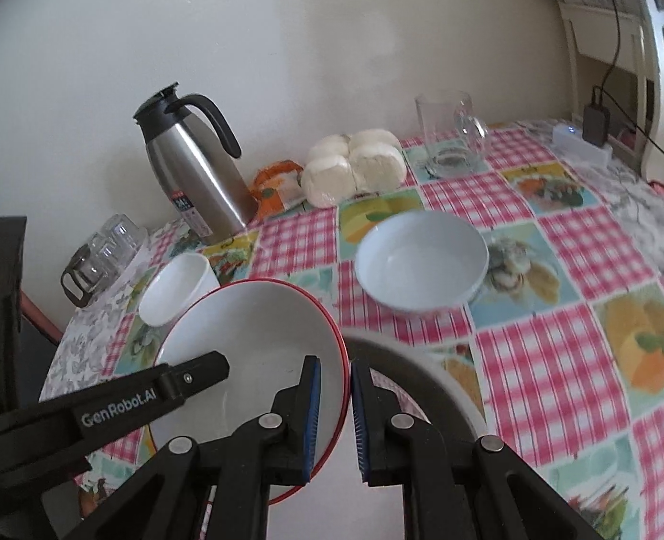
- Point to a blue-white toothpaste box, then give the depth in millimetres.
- not in this picture
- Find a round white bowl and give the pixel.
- <421, 261>
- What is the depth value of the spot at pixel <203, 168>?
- 406 millimetres
